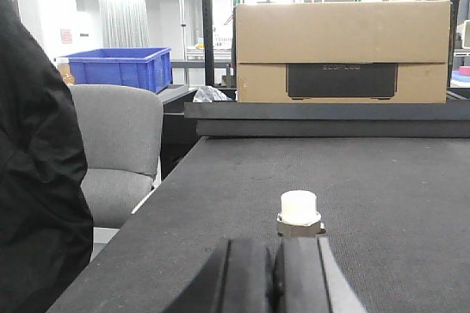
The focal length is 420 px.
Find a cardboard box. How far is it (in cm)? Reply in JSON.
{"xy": [328, 52], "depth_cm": 91.3}
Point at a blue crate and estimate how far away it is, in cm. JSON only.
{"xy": [132, 67], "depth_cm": 154.4}
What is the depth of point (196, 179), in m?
0.707
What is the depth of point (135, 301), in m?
0.394
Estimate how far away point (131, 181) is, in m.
1.170
